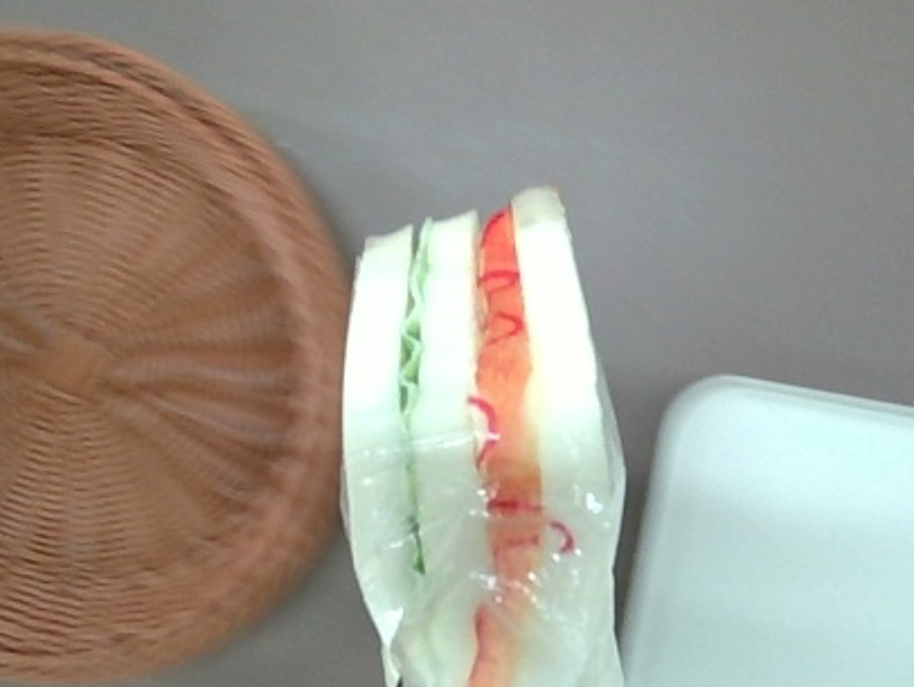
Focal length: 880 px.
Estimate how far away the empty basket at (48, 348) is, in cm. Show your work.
True size ≈ 28.6 cm
Opposite edges: (85, 39), (85, 681)
Size in the image = 681 - 39 = 642 px
Depth = focal length · true size / size in the image = 880 · 28.6 / 642 = 39.2 cm
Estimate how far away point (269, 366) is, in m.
0.426
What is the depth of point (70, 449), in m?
0.434
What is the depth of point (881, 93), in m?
0.424
